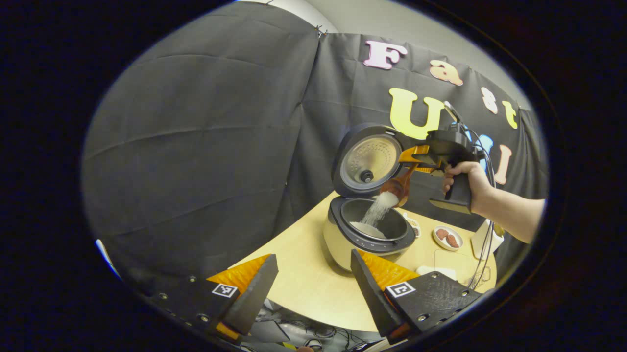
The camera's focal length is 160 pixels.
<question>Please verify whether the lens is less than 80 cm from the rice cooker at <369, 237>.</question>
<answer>yes</answer>
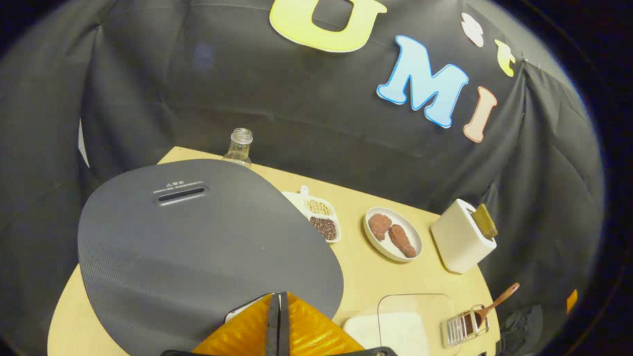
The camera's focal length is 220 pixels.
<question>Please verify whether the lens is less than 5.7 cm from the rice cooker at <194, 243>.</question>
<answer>no</answer>
